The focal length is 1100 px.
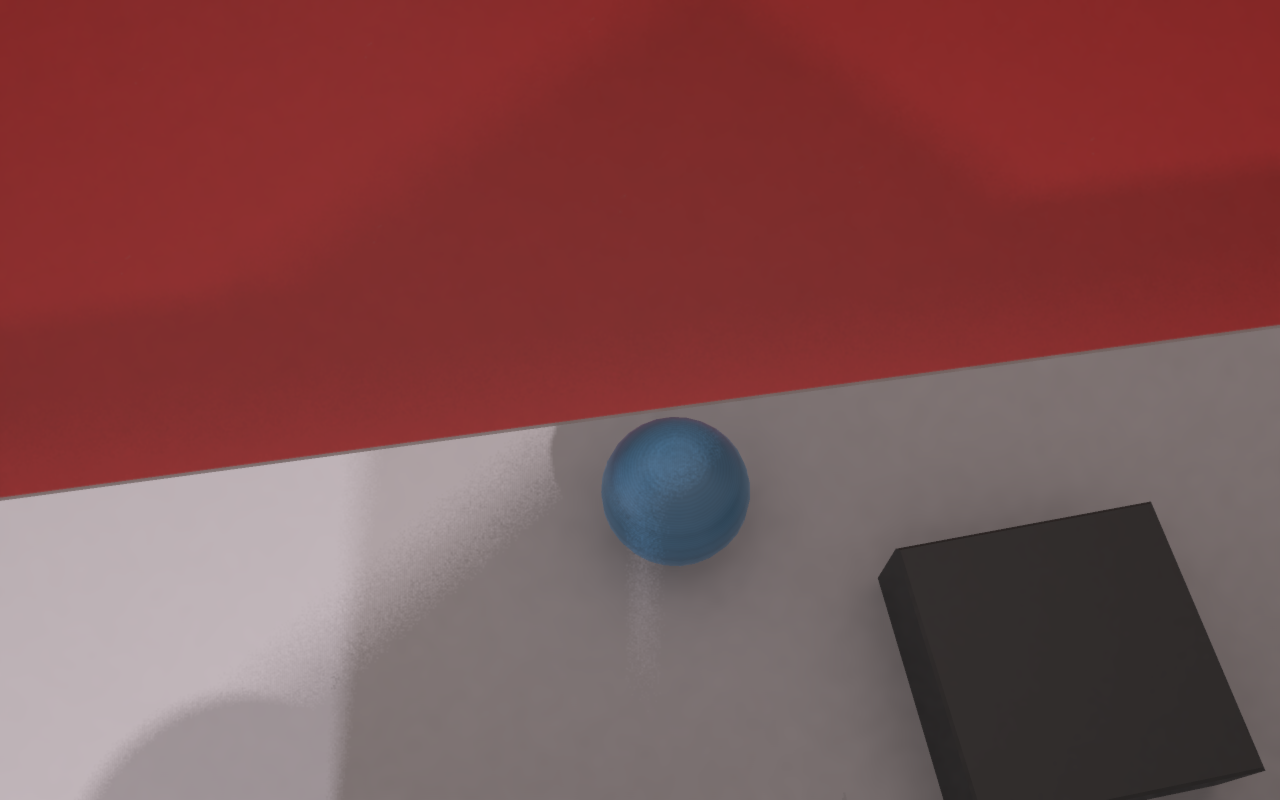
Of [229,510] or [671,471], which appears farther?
[229,510]

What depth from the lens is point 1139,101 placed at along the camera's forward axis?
3.883 ft

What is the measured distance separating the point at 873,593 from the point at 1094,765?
0.070 m

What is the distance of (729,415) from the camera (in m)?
0.328

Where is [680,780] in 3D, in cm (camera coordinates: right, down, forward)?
(1.0, 9.7, 28.2)

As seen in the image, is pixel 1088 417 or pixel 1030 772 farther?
pixel 1088 417

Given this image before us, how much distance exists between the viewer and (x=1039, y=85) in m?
1.194

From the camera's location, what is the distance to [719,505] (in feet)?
0.917

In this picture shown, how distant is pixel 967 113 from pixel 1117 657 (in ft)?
3.302

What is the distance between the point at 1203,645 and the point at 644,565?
0.142m

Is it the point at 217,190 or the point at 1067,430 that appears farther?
the point at 217,190

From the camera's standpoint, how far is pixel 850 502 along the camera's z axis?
31.6cm

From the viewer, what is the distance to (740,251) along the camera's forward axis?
109.9 cm

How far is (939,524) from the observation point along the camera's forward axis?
12.31 inches

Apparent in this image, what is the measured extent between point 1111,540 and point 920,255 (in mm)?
847

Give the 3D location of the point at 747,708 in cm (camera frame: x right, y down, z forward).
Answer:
(2.8, 8.1, 29.0)

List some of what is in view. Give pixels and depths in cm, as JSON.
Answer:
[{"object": "box", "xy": [1064, 663], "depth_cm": 26.9}]

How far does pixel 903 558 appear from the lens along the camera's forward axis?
0.922 feet
